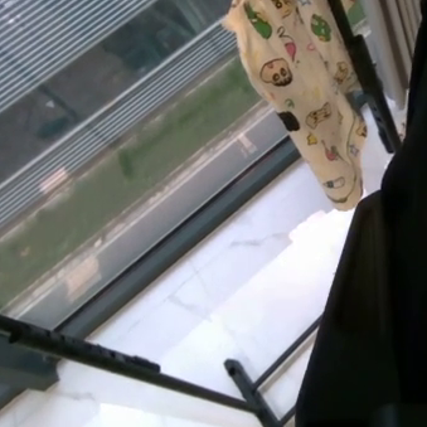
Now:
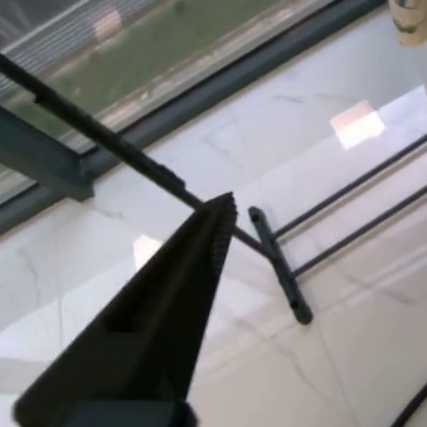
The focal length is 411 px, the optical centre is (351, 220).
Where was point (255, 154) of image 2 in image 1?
[222, 303]
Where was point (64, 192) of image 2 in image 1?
[24, 384]
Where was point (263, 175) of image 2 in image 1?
[234, 323]
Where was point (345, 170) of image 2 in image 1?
[312, 303]
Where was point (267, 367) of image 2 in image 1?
out of view
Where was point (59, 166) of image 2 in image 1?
[16, 357]
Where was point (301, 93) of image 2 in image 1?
[257, 236]
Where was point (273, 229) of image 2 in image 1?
[253, 379]
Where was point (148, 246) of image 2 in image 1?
[123, 424]
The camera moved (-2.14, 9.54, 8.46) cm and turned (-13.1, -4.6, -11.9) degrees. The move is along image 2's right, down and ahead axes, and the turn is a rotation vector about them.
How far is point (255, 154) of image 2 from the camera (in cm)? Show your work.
Same point in image 1: (222, 303)
Lens distortion: small
With the camera's turn undone = (222, 303) rotated by (13.1, 4.6, 11.9) degrees = (255, 184)
Disparity in y = 184 − 154 = 30 px
Pixels from centre = 184 − 220 = -36 px
Depth = (focal length × move down − pixels from centre × move ahead) ÷ disparity = (411 × 9.54 − (-36) × 8.46) ÷ 30 = (3920.94 − (-304.56)) ÷ 30 = 4225.5 ÷ 30 = 140.8 cm
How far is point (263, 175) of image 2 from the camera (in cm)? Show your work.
Same point in image 1: (234, 323)
Lens distortion: small
With the camera's turn undone = (234, 323) rotated by (13.1, 4.6, 11.9) degrees = (263, 205)
Disparity in y = 205 − 175 = 30 px
Pixels from centre = 205 − 220 = -15 px
Depth = (focal length × move down − pixels from centre × move ahead) ÷ disparity = (411 × 9.54 − (-15) × 8.46) ÷ 30 = (3920.94 − (-126.9)) ÷ 30 = 4047.84 ÷ 30 = 134.9 cm
